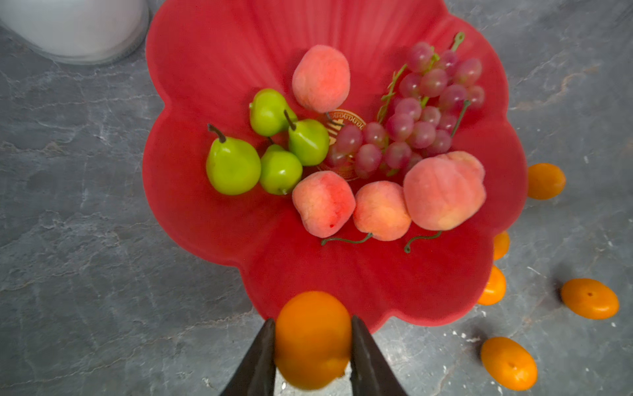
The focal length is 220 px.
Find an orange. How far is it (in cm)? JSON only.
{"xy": [314, 329], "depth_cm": 8.0}
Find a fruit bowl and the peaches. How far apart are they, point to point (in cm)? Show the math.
Fruit bowl: at (205, 51), depth ≈ 13.9 cm
Peaches: at (323, 203), depth ≈ 13.6 cm
Gap across the image ≈ 11.6 cm
Depth gap = 13.9 - 13.6 = 0.3 cm
Straight-line distance = sqrt(gap across the image^2 + depth gap^2) = sqrt(11.6^2 + 0.3^2) = 11.6 cm
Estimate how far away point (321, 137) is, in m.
0.15
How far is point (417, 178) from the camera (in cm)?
13.0
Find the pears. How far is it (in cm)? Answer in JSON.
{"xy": [233, 164], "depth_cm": 12.2}
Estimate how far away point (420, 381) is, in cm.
17.2
